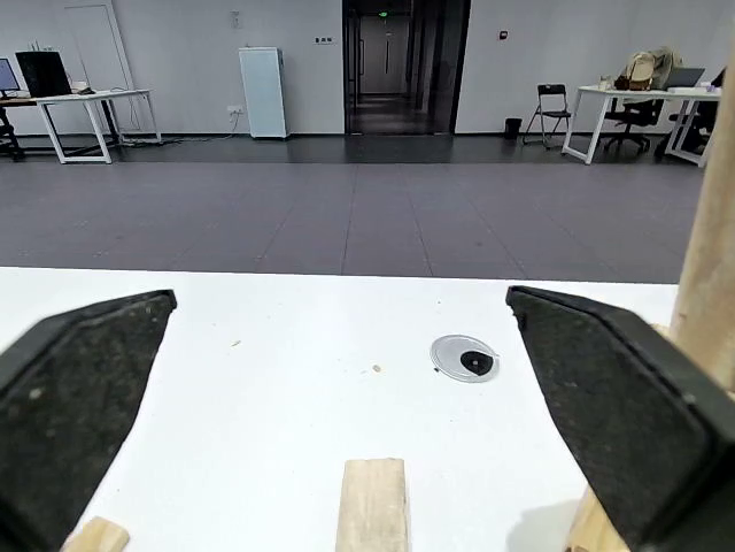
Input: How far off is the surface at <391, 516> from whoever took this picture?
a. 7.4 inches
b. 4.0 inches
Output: a
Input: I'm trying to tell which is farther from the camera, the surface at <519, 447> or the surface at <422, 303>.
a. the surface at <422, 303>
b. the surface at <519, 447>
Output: a
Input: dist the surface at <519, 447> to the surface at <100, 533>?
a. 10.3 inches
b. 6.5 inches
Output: a
